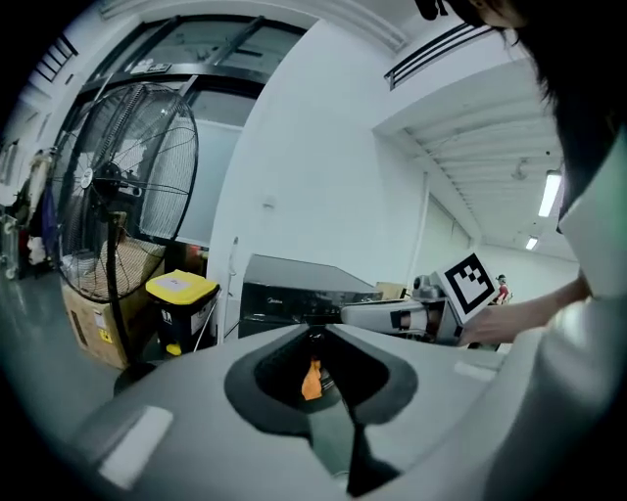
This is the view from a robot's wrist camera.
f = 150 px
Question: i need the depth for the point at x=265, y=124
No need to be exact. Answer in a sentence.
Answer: The point at x=265, y=124 lies at roughly 91 cm from the camera.

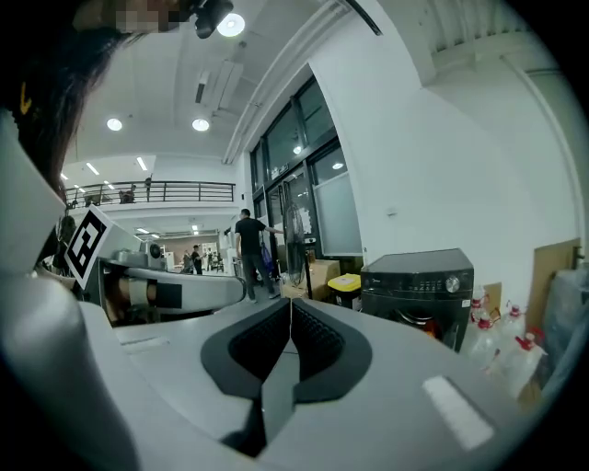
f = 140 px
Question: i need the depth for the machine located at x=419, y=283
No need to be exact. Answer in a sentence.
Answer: The machine located at x=419, y=283 lies at roughly 48 cm from the camera.

